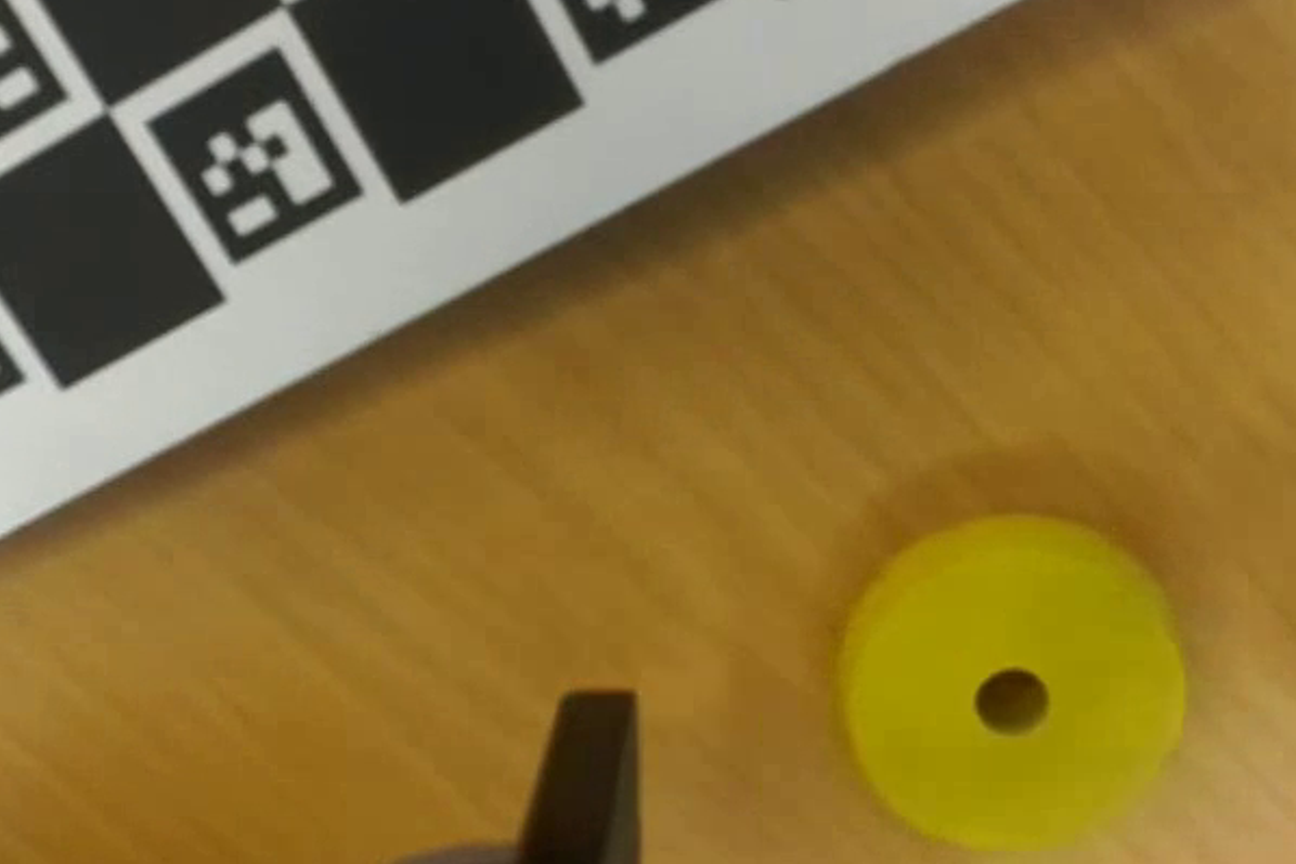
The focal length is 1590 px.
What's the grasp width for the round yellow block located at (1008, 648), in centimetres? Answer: About 3.5 cm, judging by the image.
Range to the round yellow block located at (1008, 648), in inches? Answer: It's roughly 6.4 in from the lens.
